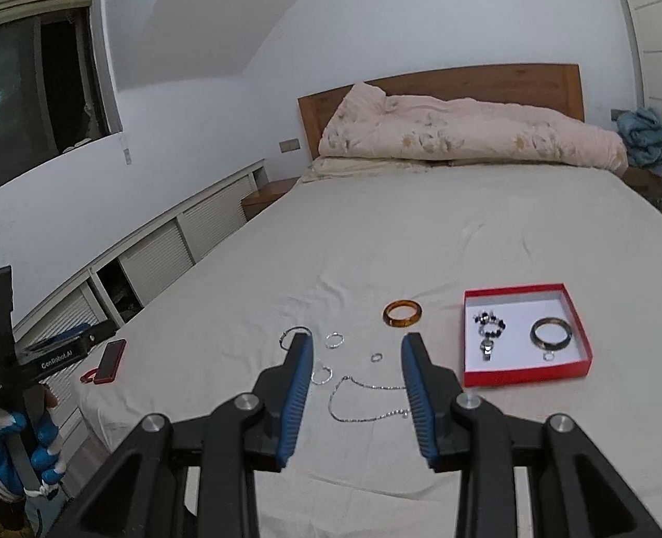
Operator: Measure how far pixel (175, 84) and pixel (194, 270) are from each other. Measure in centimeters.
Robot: The distance is about 126.2cm.
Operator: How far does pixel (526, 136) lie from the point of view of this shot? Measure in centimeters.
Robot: 118.4cm.
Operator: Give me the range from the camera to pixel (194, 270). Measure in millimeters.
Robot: About 1105mm.
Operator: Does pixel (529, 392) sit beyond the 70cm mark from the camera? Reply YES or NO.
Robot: NO.
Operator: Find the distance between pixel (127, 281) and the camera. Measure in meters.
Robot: About 1.463m from the camera.
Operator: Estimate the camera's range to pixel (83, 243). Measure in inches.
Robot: It's 45.2in away.
